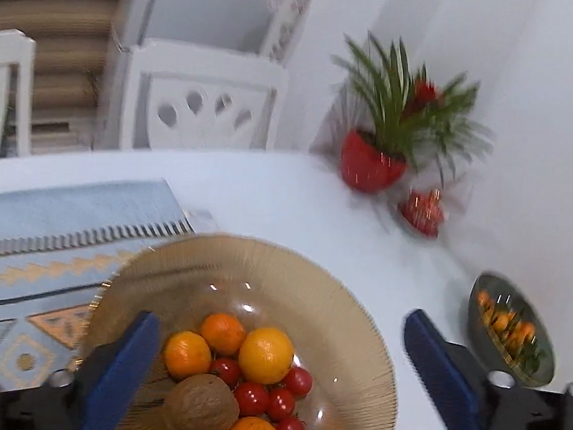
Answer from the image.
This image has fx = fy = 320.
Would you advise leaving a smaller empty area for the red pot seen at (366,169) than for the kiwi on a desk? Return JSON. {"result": "no"}
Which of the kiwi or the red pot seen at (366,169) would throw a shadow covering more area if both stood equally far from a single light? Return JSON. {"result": "the red pot"}
